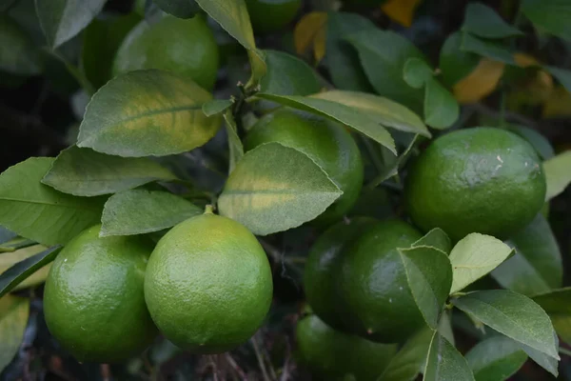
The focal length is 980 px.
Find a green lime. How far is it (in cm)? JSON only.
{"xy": [476, 184], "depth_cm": 44.9}
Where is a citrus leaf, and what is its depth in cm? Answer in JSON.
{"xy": [147, 115], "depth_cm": 43.3}
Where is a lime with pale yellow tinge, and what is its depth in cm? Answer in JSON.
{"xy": [207, 285], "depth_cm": 38.3}
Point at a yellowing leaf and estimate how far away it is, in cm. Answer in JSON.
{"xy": [479, 81], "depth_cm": 58.0}
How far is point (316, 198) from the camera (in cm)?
39.3
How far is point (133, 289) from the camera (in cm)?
41.1
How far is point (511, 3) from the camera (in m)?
0.68
